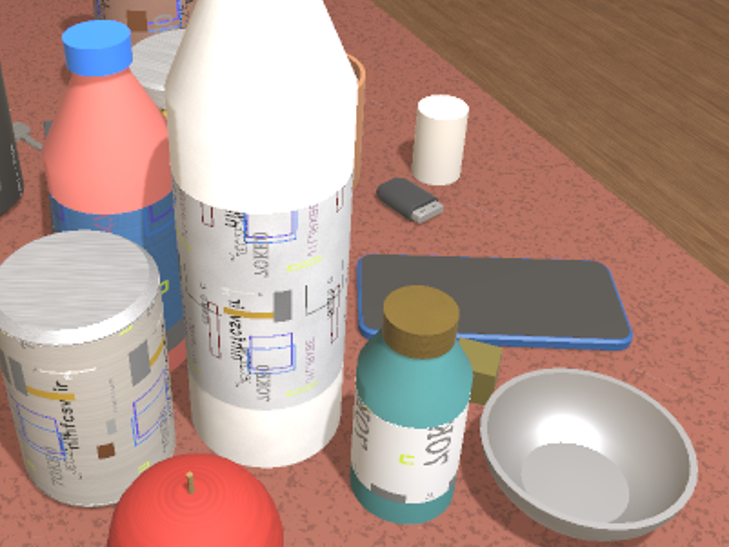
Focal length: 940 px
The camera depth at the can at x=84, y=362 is 36.8cm.
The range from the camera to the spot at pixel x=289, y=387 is 42.4cm.
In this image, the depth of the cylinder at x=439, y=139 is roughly 62.4cm.
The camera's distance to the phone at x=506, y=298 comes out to 54.8cm.
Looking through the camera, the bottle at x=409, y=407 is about 39.0cm away.
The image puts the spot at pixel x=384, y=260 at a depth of 56.9cm.
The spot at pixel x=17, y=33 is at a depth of 80.7cm.
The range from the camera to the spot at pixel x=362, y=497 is 43.9cm.
